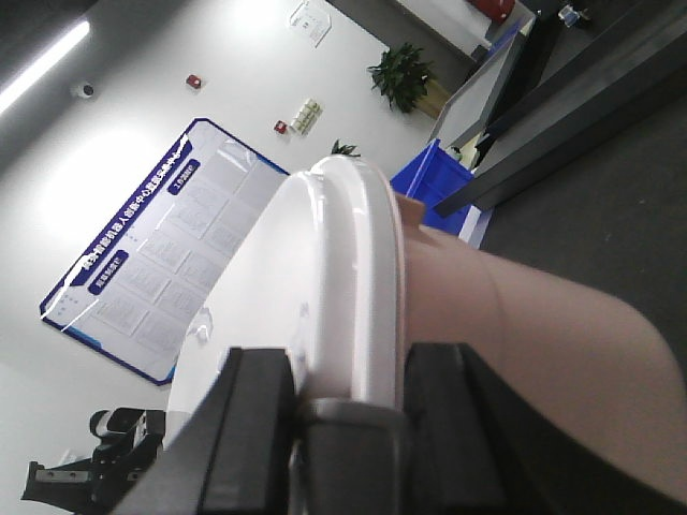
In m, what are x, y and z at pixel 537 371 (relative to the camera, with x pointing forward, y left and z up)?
(0.177, -0.065, -0.044)

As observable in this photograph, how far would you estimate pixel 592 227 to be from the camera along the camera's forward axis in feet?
2.223

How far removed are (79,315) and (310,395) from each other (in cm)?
343.9

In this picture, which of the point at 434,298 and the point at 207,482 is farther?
the point at 434,298

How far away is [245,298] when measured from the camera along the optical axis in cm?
20.5

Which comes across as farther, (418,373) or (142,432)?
(142,432)

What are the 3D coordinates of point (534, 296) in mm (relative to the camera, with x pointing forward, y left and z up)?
(190, -68, -20)

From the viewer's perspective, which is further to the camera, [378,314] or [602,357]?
[602,357]

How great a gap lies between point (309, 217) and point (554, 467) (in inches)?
3.84

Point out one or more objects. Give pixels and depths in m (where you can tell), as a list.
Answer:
- blue-framed wall board (161,259)
- white lid (323,278): 0.128 m
- potted plant (403,76)

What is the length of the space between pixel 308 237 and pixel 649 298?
493 millimetres

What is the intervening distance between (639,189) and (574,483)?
65.9cm

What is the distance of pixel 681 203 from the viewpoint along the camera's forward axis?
1.832 feet

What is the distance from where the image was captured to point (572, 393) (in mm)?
180

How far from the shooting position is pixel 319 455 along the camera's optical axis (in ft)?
0.309

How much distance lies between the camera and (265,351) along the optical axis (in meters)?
0.104

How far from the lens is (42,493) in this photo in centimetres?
38.5

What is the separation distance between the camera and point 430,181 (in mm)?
1200
